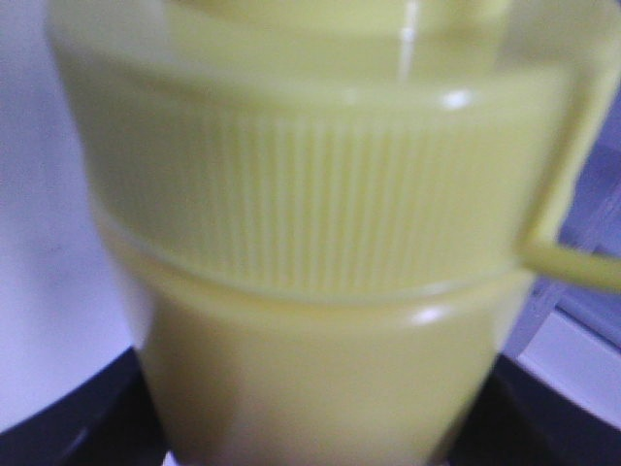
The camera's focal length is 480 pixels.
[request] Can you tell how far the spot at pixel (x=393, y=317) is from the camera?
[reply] About 46 millimeters.
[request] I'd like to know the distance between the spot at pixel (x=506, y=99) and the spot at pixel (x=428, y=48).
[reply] About 19 millimeters.
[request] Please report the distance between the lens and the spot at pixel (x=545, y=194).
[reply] About 101 millimeters.
